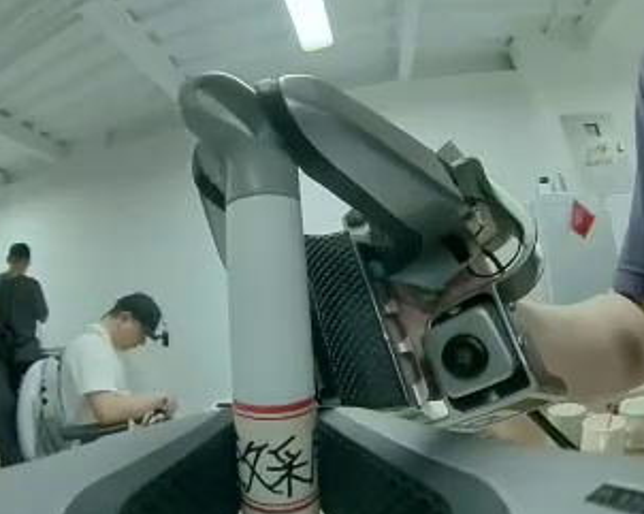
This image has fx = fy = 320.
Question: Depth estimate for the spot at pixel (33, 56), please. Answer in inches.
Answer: 60.9 inches

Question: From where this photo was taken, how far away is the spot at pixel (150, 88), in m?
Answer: 2.275 meters

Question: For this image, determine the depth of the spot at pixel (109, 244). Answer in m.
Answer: 2.558 meters

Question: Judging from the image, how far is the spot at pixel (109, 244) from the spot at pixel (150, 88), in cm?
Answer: 144.9 centimeters

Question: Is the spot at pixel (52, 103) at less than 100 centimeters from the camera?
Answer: no

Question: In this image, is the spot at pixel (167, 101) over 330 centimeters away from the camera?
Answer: no

